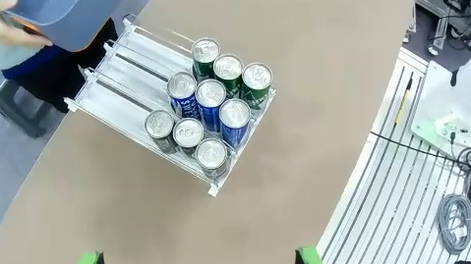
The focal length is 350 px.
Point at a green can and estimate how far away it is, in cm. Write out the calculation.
Location: (257, 74)
Endpoints: (243, 85), (269, 87)
Size in pixels = √((269 − 243)² + (87 − 85)²) = 26 px
Real size ≈ 4.5 cm
Depth = focal length × real size ÷ size in pixels = 350 × 4.5 ÷ 26 = 60.6 cm
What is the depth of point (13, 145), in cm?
172.7
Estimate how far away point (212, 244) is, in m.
0.656
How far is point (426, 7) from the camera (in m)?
1.646
